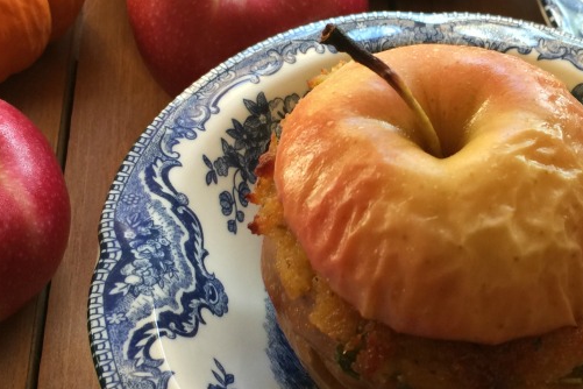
Query: What's the straight distance from the apple stem at (390, 79) over to the stuffed baked apple at (461, 247)? Round it.
Result: roughly 4 cm
Query: What's the biggest dimension of the apple stem at (390, 79)? Round it.
Result: roughly 4 cm
